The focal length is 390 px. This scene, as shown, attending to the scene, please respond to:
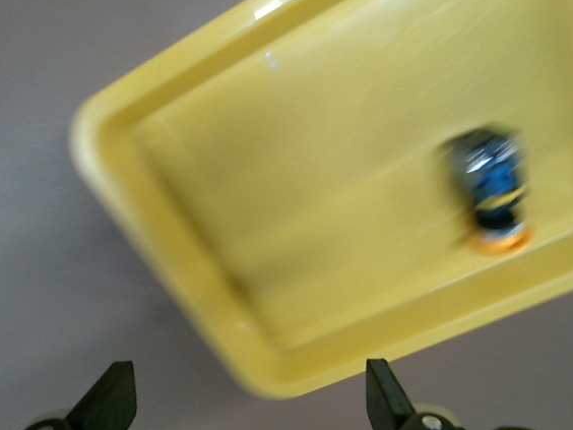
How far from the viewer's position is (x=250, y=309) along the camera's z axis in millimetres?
315

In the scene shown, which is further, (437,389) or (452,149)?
(437,389)

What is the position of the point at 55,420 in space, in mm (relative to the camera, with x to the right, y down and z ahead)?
(-65, 58, 107)

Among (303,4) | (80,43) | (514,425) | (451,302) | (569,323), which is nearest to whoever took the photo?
(303,4)

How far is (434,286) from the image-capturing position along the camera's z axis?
30.8cm

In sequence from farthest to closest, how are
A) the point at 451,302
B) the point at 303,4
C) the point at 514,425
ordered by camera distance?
1. the point at 514,425
2. the point at 451,302
3. the point at 303,4

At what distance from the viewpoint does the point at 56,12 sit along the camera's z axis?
0.757ft

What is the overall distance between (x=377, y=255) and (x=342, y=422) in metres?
0.18

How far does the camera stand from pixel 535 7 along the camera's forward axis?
0.23 metres

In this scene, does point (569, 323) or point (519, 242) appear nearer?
point (519, 242)

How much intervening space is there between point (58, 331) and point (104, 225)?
114mm

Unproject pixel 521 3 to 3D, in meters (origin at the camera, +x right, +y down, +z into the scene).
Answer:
(0.137, -0.123, 0.233)

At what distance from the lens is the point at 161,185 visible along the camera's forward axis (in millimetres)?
273

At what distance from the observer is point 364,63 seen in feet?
0.80

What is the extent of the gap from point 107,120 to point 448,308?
27.0 centimetres

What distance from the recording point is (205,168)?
0.884 feet

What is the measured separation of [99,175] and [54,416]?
10.47 inches

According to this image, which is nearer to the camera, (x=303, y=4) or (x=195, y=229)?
(x=303, y=4)

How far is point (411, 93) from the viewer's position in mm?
252

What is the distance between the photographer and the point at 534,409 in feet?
1.17

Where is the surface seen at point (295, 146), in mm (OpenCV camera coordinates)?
(6, -45, 264)

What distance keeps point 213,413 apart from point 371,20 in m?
0.34

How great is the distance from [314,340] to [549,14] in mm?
273
